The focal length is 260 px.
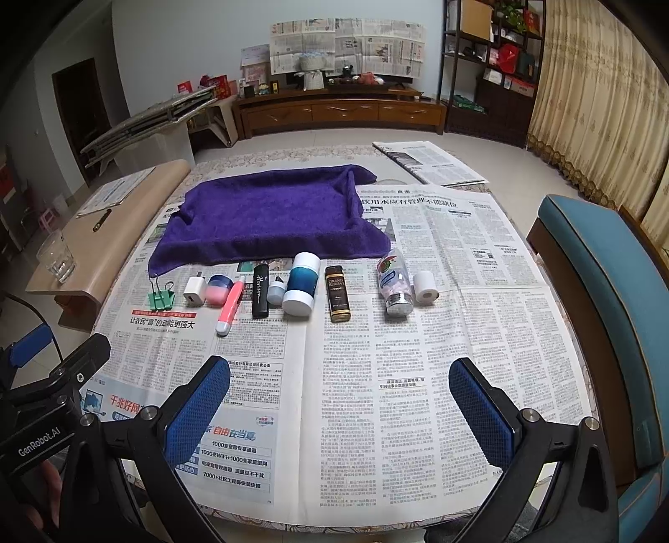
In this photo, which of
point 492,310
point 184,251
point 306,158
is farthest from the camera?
point 306,158

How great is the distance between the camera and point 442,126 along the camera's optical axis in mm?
1859

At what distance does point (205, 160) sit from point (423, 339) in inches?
84.91

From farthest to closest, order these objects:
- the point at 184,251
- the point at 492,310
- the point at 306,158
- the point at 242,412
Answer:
the point at 306,158 → the point at 184,251 → the point at 492,310 → the point at 242,412

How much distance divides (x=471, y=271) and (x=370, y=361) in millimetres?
201

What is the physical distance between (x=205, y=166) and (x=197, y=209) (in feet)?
0.937

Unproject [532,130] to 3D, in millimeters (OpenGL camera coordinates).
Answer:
(2025, 1624, -1759)

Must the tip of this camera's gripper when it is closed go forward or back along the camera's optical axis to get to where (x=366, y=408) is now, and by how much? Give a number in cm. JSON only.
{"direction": "forward", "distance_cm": 10.7}

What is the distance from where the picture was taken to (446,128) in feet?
6.369

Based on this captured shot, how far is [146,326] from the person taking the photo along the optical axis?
0.297 m

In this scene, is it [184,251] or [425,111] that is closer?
[184,251]

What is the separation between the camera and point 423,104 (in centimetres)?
172.3

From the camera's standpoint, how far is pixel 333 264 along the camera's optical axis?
1.174ft

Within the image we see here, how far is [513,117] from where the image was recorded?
5.721 ft

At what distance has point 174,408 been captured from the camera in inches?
2.51

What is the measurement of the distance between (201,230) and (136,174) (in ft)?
1.603

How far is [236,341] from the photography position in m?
0.285

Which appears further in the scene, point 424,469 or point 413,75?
point 413,75

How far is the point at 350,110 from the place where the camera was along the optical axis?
5.870ft

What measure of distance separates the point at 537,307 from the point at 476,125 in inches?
96.63

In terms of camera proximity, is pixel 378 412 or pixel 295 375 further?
pixel 295 375

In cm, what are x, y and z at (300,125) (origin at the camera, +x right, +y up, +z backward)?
(-34.2, 138.2, -190.8)

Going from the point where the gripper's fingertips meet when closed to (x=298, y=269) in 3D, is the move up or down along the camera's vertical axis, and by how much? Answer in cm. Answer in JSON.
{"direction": "up", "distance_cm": 5.6}

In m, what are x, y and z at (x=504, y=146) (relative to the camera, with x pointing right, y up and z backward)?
(1.674, 1.417, -1.946)

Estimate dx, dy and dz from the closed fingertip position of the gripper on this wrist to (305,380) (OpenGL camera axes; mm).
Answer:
(-37, -63, -127)

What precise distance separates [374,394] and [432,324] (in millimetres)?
112

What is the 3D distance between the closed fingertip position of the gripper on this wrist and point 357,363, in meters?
0.147
